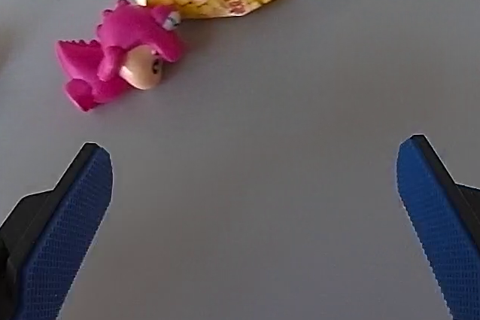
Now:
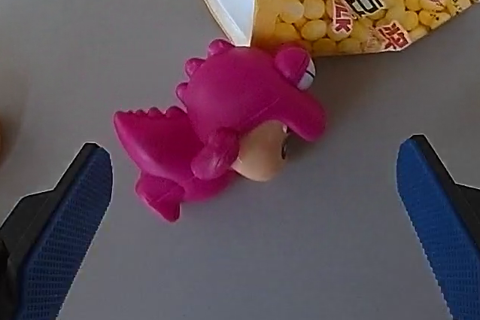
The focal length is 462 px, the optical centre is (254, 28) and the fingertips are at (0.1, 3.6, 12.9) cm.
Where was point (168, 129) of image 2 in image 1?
[88, 52]
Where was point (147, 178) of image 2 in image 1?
[72, 81]
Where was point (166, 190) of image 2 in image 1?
[82, 88]
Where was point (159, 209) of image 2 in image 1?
[77, 101]
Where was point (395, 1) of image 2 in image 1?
out of view
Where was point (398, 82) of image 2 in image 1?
[239, 36]
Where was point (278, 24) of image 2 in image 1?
out of view
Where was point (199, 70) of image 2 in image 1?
[109, 16]
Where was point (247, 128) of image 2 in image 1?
[129, 48]
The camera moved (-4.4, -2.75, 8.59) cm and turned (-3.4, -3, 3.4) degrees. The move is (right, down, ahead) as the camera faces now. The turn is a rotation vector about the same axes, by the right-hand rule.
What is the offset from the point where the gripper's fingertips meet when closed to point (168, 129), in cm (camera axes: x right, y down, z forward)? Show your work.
Same point in image 1: (88, 52)
Lens distortion: small
Corrected for the turn = (88, 52) rotated by (3.4, 3, -3.4) degrees = (116, 33)
Disparity in y = 33 - 129 = -96 px
Pixels from centre = 33 - 28 = 5 px
Depth = (focal length · move down - pixels from centre · move ahead) / disparity = (462 · (-2.75) - 5 · 8.59) / (-96) = (-1270.5 - 42.95) / (-96) = -1313.45 / (-96) = 13.7 cm
Right of the camera = (x - centre x) · depth / focal length = (168 - 254) · 13.7 / 462 = -2.6 cm
Down from the camera = (y - centre y) · depth / focal length = (129 - 28) · 13.7 / 462 = 3.0 cm
From the fingertips = (right, down, depth) - fingertips = (-2.6, 3.0, 13.7) - (0.1, 3.6, 12.9) = (-2.7, -0.6, 0.8) cm
Between the fingers? maybe
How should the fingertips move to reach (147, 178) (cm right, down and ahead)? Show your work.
Same point in image 1: (72, 81)
Lens distortion: noticeable, but triangulation still works here
Corrected for the turn = (72, 81) rotated by (3.4, 3, -3.4) degrees = (103, 62)
Disparity in y = 62 - 178 = -116 px
Pixels from centre = 62 - 28 = 34 px
Depth = (focal length · move down - pixels from centre · move ahead) / disparity = (462 · (-2.75) - 34 · 8.59) / (-116) = (-1270.5 - 292.06) / (-116) = -1562.56 / (-116) = 13.5 cm
Right of the camera ≈ -3.3 cm
Down from the camera ≈ 4.6 cm
From the fingertips = (right, down, depth) - fingertips = (-3.3, 4.6, 13.5) - (0.1, 3.6, 12.9) = (-3.4, 1.0, 0.6) cm
Between the fingers? maybe
